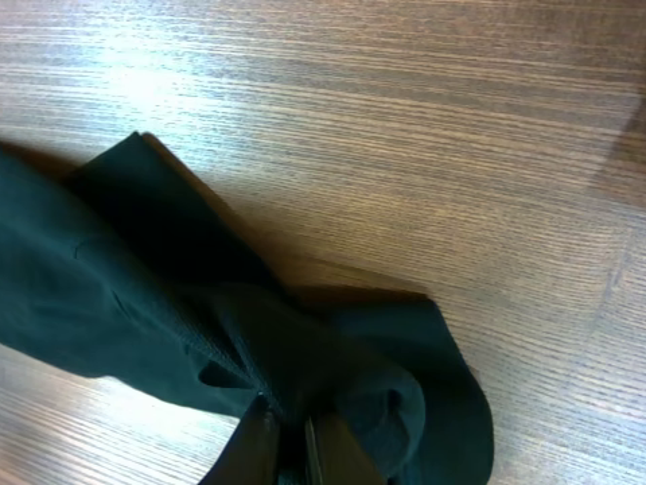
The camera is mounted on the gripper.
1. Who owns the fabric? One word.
Unknown
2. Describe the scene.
A dark, greenish-black piece of fabric lies folded and bunched on a brown wood-grain surface. Dark gripper fingers reach in from the bottom edge, right at the fabric. Bright light reflects off the surface at the upper left and lower left.
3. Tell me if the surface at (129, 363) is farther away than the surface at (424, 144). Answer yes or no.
Yes
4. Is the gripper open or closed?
The gripper looks closed or nearly closed, with its fingers close together at the bottom edge.
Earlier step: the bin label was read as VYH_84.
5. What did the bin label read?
The bin label read VYH_84.
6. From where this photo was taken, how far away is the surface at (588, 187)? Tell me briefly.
Close to 22.0 cm.
